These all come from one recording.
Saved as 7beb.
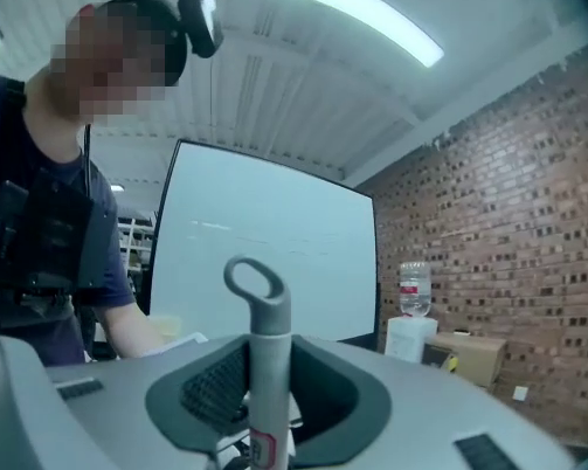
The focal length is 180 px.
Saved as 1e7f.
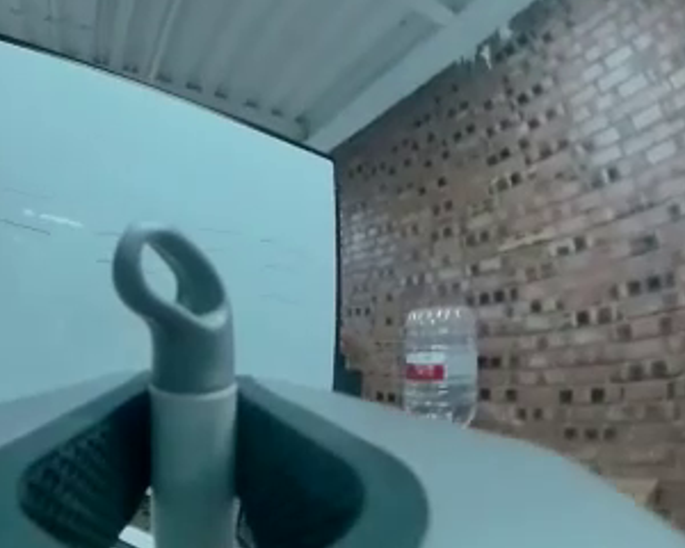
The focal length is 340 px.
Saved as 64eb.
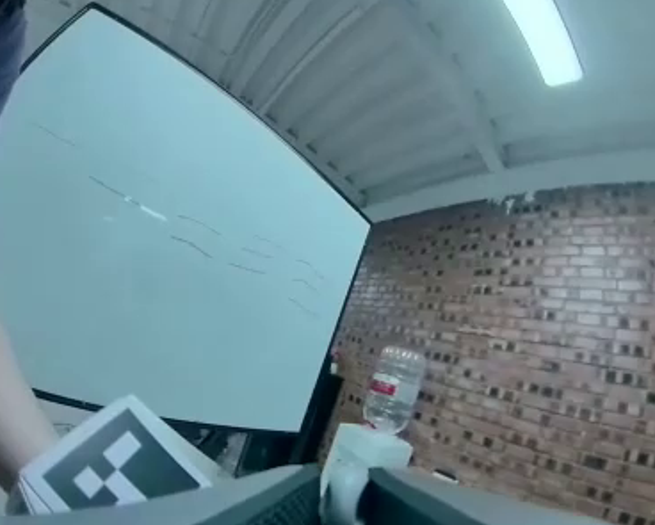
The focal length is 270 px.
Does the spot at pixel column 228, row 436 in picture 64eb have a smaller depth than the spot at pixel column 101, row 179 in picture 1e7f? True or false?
False.
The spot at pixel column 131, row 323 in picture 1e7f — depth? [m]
0.56 metres.
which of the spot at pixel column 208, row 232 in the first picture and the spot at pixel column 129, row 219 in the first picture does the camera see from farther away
The spot at pixel column 129, row 219 in the first picture.
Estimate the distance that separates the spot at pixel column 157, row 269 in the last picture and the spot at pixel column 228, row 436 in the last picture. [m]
1.81 metres.
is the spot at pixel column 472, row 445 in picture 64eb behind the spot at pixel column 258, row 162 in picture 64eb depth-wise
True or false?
True.
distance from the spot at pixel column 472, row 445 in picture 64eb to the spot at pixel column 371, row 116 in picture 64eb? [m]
2.32 metres.
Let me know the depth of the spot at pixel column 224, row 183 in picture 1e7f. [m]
0.75 metres.
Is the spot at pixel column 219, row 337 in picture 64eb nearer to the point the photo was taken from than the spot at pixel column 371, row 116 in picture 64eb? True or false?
True.
